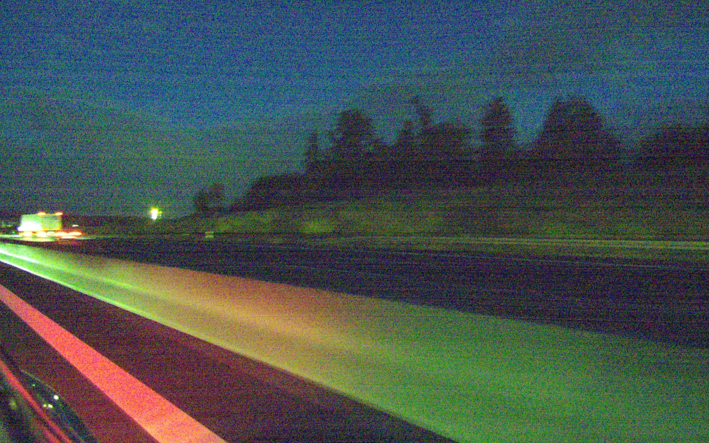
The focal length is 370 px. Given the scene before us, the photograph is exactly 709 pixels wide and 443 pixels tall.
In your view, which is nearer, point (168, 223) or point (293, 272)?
point (293, 272)

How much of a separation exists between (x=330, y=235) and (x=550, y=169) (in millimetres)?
26178

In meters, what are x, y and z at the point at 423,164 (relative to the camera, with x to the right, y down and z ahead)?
(10.78, -7.82, 53.42)

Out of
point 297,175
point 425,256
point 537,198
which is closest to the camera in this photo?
point 425,256

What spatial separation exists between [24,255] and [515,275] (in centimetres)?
1737

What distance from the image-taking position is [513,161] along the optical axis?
140 feet

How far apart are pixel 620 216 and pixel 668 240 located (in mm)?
6136

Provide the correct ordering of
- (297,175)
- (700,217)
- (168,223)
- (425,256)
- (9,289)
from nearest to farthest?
(9,289)
(425,256)
(700,217)
(168,223)
(297,175)

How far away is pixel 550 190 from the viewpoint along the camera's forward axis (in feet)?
85.4

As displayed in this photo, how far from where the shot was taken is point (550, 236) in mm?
21582

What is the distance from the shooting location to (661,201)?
20779 millimetres

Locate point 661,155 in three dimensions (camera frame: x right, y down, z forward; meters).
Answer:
(29.05, -5.80, 34.28)

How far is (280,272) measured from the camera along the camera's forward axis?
12.9 m

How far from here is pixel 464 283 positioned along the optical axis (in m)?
9.72

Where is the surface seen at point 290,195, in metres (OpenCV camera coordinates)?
(-9.57, -3.94, 60.76)

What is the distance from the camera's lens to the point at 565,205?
2408cm

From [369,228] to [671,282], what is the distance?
23401mm

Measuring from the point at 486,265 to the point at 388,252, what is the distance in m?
7.40

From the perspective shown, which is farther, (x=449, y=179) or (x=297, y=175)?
(x=297, y=175)

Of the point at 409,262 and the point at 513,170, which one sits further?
the point at 513,170

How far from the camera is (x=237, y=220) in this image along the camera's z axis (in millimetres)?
48585

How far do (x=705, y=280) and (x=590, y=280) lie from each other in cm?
288

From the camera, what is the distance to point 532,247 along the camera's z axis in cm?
1947
